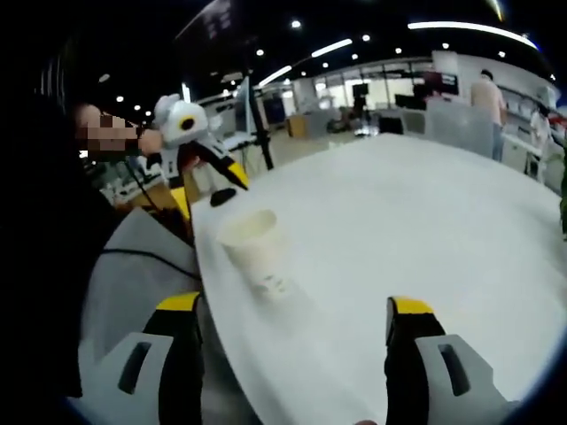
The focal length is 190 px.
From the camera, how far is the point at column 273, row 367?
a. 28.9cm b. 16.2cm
b

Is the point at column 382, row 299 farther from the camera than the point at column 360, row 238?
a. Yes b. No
b

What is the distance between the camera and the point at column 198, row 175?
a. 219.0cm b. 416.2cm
a

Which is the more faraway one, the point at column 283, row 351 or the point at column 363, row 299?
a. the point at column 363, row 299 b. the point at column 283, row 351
a

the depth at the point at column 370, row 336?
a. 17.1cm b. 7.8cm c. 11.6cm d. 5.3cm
a

